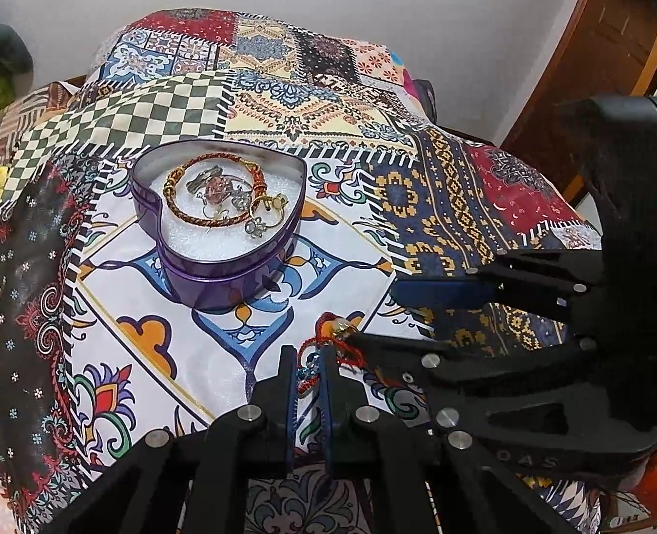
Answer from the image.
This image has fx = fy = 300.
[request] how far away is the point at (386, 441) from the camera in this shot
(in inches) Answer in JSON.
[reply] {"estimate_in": 2.6}
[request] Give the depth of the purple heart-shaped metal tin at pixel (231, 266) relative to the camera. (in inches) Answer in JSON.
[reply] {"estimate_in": 4.5}
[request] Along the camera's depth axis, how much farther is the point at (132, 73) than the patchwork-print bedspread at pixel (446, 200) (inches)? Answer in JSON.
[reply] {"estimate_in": 2.5}
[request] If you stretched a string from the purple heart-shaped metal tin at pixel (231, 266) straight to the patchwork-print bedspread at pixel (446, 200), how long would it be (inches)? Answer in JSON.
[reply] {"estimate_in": 8.3}
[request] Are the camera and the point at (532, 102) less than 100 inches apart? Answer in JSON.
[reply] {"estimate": true}
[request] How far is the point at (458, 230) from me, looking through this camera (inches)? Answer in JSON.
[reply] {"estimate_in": 9.4}
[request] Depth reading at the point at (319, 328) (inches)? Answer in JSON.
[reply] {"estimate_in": 5.5}
